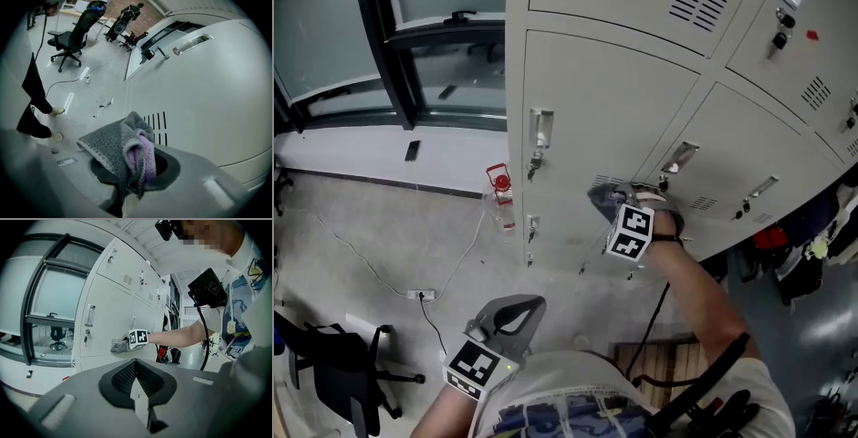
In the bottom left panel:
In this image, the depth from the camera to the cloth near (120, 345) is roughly thirty-seven centimetres.
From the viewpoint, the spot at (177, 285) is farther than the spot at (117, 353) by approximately three hundred twenty-six centimetres.
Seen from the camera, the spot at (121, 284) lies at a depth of thirty-seven centimetres.
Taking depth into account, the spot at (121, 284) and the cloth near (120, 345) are thirty-nine centimetres apart.
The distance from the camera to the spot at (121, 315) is forty centimetres.
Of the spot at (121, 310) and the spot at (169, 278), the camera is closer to the spot at (121, 310).
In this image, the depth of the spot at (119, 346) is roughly thirty-eight centimetres.
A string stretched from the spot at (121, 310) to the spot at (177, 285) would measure five hundred thirty-eight centimetres.
